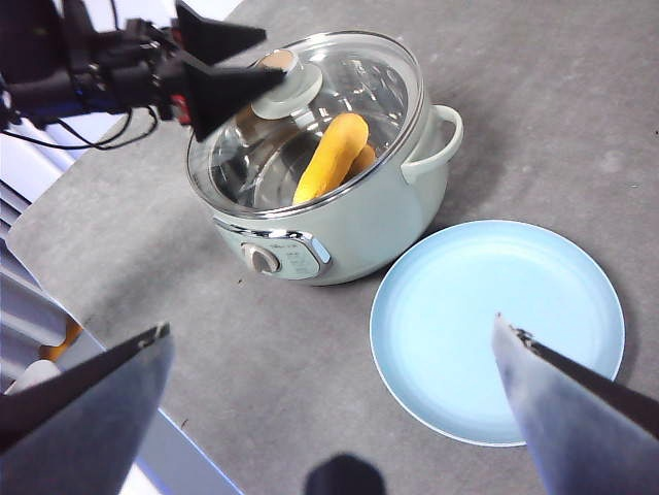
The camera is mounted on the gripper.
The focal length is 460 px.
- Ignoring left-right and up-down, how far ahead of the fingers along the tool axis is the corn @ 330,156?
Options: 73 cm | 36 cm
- 36 cm
